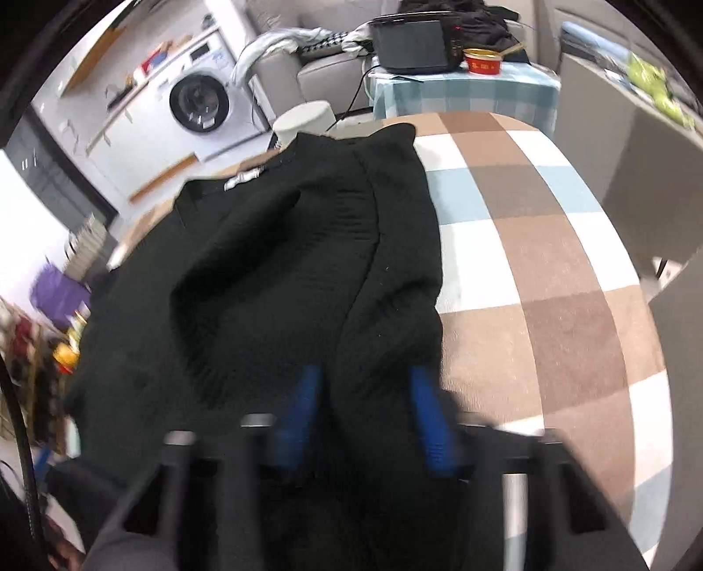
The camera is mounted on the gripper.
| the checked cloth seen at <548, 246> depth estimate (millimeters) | 179 |
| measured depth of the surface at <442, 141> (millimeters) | 274 |
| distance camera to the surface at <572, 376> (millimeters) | 134 |
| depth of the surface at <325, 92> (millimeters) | 1183 |
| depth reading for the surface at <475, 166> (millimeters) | 240 |
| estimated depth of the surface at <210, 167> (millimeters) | 1744 |
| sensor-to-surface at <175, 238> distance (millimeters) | 313 |
